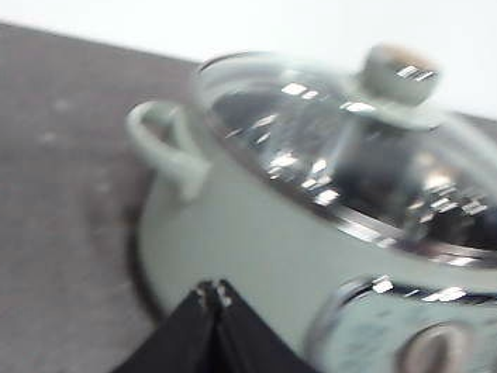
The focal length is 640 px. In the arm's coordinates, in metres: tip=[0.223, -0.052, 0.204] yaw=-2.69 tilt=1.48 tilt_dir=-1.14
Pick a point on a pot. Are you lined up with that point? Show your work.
Pot: at (351, 235)
Going straight down, the gripper lands: below the image
Gap right in the image ~ 0.087 m
Gap up in the image ~ 0.158 m
Image right, in the arm's axes = (cos(yaw), sin(yaw)) = (cos(-2.69), sin(-2.69)) = (-0.900, -0.436)
Image up, in the arm's axes = (-sin(yaw), cos(yaw)) = (0.436, -0.900)
Move = gap right * image right + gap up * image up = 0.087 * (-0.900, -0.436) + 0.158 * (0.436, -0.900) = (-0.009, -0.180) m
Target = tip + move = (0.223, -0.052) + (-0.009, -0.180) = (0.214, -0.232) m
Distance to move = sqrt((-0.009)**2 + (-0.180)**2) = 0.180 m
Lined up (within 0.02 m)? 0.180 >= 0.02, so no
